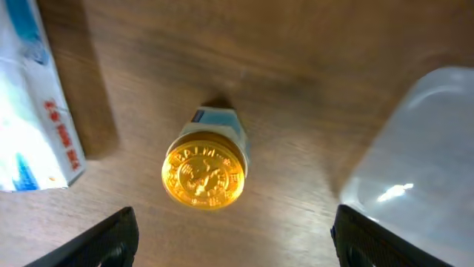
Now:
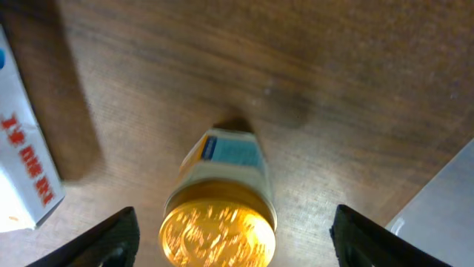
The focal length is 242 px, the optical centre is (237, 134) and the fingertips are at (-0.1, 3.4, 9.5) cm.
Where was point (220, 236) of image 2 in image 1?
[205, 168]
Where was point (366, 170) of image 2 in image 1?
[324, 136]
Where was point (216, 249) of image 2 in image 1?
[203, 180]
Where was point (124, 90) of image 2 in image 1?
[133, 78]
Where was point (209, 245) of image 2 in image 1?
[198, 177]
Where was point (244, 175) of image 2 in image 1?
[223, 130]
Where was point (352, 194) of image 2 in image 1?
[316, 157]
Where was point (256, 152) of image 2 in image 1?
[234, 120]
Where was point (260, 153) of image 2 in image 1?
[239, 124]
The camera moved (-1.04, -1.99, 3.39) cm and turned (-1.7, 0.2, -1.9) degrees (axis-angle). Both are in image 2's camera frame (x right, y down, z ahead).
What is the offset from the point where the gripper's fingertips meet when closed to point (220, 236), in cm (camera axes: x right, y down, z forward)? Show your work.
Match in image 1: (205, 168)
Lens distortion: small
With the camera's turn undone = (205, 168) rotated by (1.7, -0.2, 1.9) degrees = (203, 160)
Parallax in y = 160 − 236 = -76 px
Pixels from centre = 160 − 134 = 26 px
Depth = (focal length × move down − pixels from centre × move ahead) ÷ parallax = (242 × (-1.99) − 26 × 3.39) ÷ (-76) = (-481.58 − 88.14) ÷ (-76) = -569.72 ÷ (-76) = 7.5 cm
Right of the camera = (x − centre x) × depth ÷ focal length = (220 − 237) × 7.5 ÷ 242 = -0.5 cm
Down from the camera = (y − centre y) × depth ÷ focal length = (236 − 134) × 7.5 ÷ 242 = 3.2 cm
Offset = (right, down, depth) − fingertips = (-0.5, 3.2, 7.5) − (-0.1, 3.4, 9.5) = (-0.4, -0.2, -2.0) cm
Is that point where the fingertips would close? maybe
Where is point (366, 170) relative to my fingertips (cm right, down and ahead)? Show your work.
Match in image 1: (324, 136)
Lens distortion: small
With the camera's turn undone = (324, 136) rotated by (1.7, -0.2, 1.9) degrees = (323, 132)
Parallax in x = 323 − 366 = -43 px
Pixels from centre = 323 − 237 = 86 px
Depth = (focal length × move right − pixels from centre × move ahead) ÷ parallax = (242 × (-1.04) − 86 × 3.39) ÷ (-43) = (-251.68 − 291.54) ÷ (-43) = -543.22 ÷ (-43) = 12.6 cm
Right of the camera = (x − centre x) × depth ÷ focal length = (366 − 237) × 12.6 ÷ 242 = 6.7 cm
Down from the camera = (y − centre y) × depth ÷ focal length = (170 − 134) × 12.6 ÷ 242 = 1.9 cm
Offset = (right, down, depth) − fingertips = (6.7, 1.9, 12.6) − (-0.1, 3.4, 9.5) = (6.8, -1.5, 3.1) cm
Is that point where the fingertips would close? no
